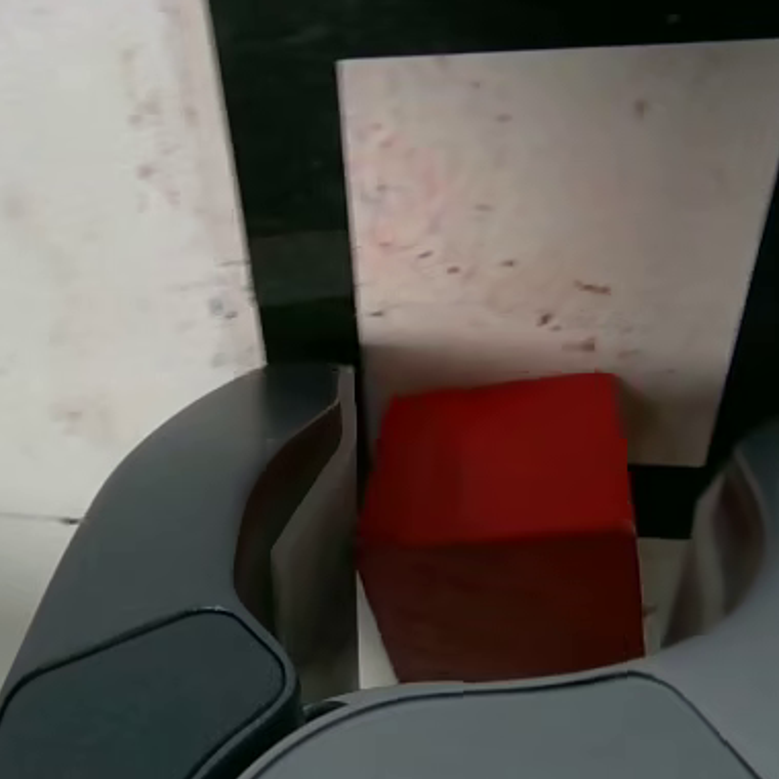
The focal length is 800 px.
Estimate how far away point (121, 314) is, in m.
0.140
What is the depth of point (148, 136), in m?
0.119
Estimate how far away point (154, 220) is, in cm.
12.8
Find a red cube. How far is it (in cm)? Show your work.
Position in the image: (499, 538)
Edge pixels: (359, 545), (632, 517)
Size in pixels = √((632 - 359)² + (545 - 517)²) = 274 px
Actual size ≈ 3.7 cm
Distance from the camera = focal length × actual size / size in pixels = 800 × 3.7 / 274 = 10.8 cm
